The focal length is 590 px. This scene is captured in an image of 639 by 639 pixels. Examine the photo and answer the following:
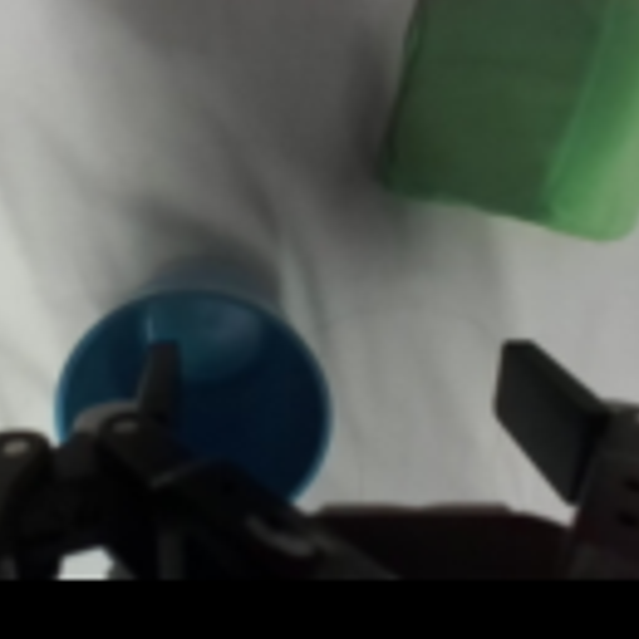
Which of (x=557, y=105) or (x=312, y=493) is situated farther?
(x=312, y=493)

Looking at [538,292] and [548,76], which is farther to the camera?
[538,292]

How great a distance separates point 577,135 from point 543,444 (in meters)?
0.107

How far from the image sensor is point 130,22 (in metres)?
0.207

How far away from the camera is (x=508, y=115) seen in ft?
0.656

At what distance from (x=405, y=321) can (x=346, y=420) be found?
5.3 cm

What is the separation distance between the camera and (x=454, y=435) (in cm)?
28.5

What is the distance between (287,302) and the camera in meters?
0.253

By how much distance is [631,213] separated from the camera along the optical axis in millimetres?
231

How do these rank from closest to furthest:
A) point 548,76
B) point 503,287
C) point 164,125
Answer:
point 548,76
point 164,125
point 503,287

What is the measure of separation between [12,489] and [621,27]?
0.202 meters

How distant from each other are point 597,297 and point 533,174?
91mm

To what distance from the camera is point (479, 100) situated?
203mm

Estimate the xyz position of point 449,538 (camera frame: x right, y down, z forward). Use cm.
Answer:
(1.8, 3.1, 9.1)

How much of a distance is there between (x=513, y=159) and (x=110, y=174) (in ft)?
0.484

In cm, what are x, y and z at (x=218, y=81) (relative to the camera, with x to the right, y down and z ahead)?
(-3.8, -9.1, 21.8)

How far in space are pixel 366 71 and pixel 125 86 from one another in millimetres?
92

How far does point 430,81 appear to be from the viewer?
0.211m

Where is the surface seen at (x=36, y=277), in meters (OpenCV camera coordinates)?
(-0.118, -0.017, 0.235)

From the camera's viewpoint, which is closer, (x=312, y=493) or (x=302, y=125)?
(x=302, y=125)

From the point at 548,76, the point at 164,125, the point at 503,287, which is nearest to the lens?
the point at 548,76

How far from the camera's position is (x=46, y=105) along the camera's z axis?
0.213 metres

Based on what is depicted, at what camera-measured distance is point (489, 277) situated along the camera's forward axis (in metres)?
0.260
